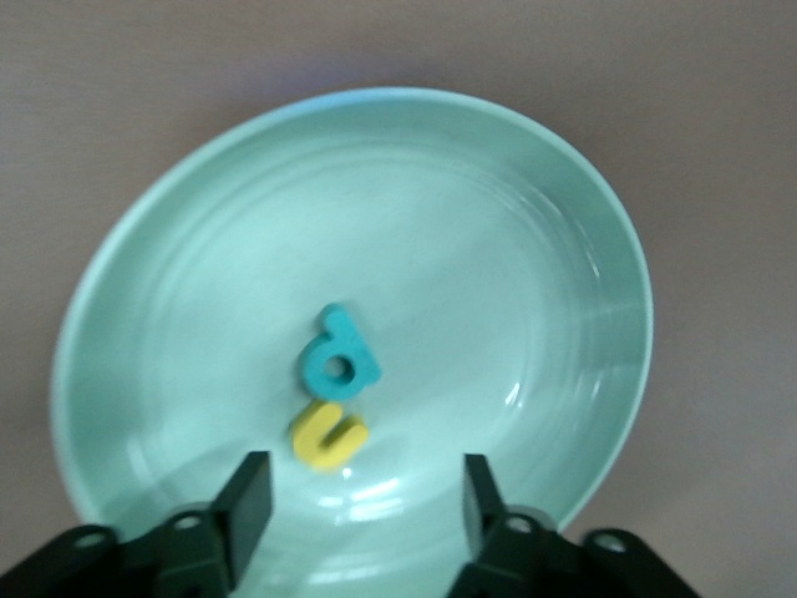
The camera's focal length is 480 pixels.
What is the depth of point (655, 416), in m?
0.23
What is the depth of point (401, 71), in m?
0.15
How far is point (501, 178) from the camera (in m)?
0.16
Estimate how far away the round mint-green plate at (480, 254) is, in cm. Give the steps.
Real size ≈ 19.1 cm
Opposite edges: (59, 343), (650, 343)
Size in pixels = 650 - 59 = 591 px
Distance = focal length * real size / size in pixels = 480 * 19.1 / 591 = 15.5 cm
